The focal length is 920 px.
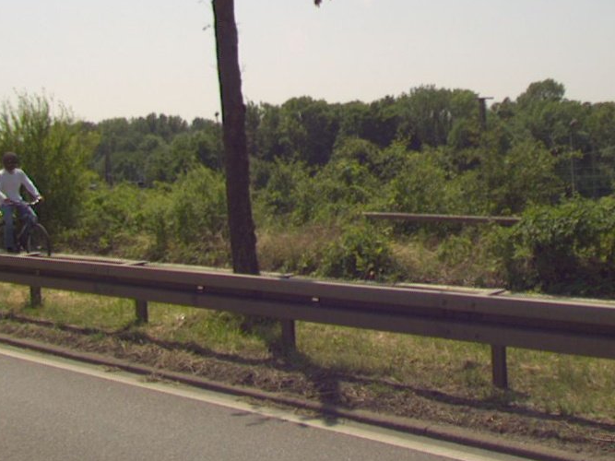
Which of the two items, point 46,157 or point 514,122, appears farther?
point 46,157

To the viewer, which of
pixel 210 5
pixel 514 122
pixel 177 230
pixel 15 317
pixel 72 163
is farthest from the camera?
pixel 72 163

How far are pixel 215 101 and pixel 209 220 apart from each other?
6.34m

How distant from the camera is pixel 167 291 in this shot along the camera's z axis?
7.98m

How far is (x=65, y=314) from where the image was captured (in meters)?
9.60

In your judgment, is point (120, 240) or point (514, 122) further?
point (120, 240)

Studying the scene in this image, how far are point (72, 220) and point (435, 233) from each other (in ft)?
24.9

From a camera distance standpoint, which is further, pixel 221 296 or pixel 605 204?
pixel 605 204

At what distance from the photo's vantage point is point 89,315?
32.5 feet

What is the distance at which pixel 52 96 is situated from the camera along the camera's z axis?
58.6 feet

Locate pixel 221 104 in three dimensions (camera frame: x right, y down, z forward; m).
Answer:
(-0.79, -1.13, 8.40)

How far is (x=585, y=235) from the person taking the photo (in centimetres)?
958

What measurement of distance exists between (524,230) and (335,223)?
8.67 ft

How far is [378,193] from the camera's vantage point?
1393cm

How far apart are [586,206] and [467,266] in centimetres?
182

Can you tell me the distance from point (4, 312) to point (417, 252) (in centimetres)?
495

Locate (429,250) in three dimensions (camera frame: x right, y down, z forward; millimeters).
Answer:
(1544, 235, 11675)

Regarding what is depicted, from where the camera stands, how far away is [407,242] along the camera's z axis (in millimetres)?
12233

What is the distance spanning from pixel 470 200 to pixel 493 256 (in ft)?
8.74

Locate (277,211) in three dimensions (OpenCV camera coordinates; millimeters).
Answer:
(-491, -316, 15099)

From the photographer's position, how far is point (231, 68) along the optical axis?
8.36 m

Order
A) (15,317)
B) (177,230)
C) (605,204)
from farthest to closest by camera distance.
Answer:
(177,230) > (605,204) > (15,317)

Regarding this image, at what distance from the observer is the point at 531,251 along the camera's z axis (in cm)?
1101
